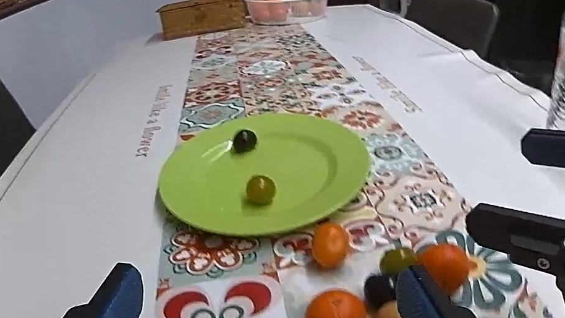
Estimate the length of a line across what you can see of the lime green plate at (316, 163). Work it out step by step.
Actual span: about 21.5 cm
Edges: (160, 194), (368, 156)
Span in pixels = sqrt((368 - 160)^2 + (194 - 156)^2) = 211 px
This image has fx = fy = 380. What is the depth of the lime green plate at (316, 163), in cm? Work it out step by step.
Depth = focal length * actual span / span in pixels = 380 * 21.5 / 211 = 38.7 cm
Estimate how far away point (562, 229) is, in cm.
9.6
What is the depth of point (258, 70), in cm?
71.5
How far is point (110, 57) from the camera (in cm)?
102.8
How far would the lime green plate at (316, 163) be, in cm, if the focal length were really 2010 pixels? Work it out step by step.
Depth = focal length * actual span / span in pixels = 2010 * 21.5 / 211 = 204.8 cm
